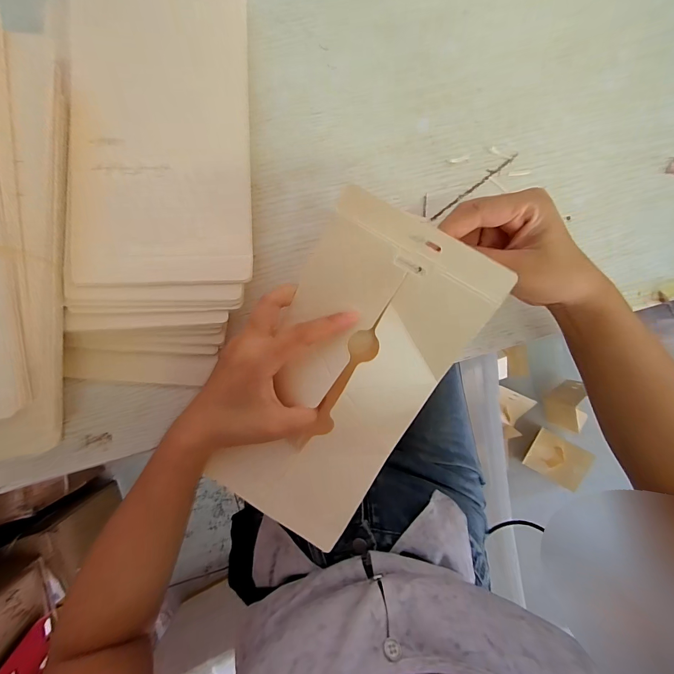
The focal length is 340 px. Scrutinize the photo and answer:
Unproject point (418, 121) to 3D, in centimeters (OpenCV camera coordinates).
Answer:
(7.4, -19.5, 30.8)

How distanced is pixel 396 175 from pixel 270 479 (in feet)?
0.937

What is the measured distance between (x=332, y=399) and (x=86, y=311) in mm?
196

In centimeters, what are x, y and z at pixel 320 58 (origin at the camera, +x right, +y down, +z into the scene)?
(-1.4, -24.3, 29.7)

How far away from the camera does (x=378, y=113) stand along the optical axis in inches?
12.01

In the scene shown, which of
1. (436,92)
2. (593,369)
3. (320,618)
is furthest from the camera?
(436,92)

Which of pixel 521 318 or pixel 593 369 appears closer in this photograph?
pixel 593 369

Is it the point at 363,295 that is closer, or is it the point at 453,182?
the point at 363,295

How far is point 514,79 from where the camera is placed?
1.014 ft

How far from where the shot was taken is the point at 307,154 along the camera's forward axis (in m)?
0.295

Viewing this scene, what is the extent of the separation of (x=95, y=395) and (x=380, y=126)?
0.341m

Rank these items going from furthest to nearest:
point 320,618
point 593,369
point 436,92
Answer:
point 436,92 > point 593,369 > point 320,618

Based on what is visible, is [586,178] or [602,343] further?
[586,178]

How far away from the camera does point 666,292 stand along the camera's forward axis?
320 millimetres

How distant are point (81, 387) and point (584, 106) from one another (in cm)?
51.5

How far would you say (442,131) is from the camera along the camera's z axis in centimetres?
31.1

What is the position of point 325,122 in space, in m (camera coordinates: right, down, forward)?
(-0.010, -0.187, 0.298)

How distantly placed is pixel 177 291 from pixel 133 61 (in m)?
0.171

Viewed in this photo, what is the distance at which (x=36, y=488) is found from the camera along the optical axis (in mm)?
740

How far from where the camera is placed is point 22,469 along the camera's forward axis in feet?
0.924

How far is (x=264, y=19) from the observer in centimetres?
28.9

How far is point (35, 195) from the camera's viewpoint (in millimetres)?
227

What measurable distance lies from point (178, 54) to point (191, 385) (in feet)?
0.854
